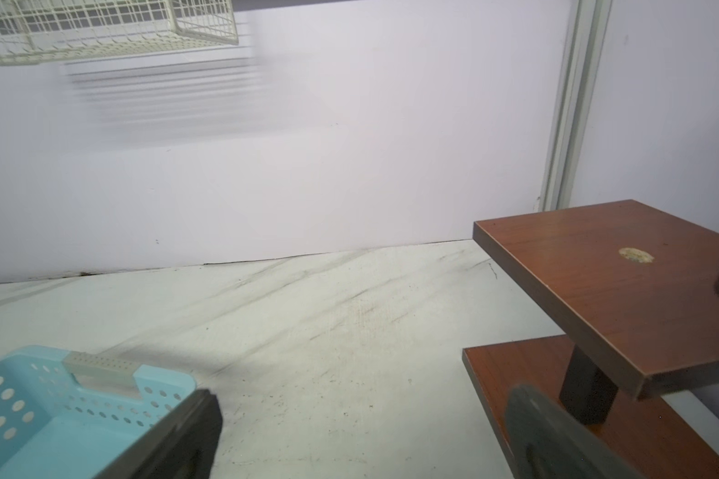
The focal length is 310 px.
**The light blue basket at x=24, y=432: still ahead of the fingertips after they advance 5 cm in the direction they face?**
yes

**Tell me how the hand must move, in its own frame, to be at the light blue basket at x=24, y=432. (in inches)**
12.7 in to the left, then 8.2 in down, then 4.6 in forward

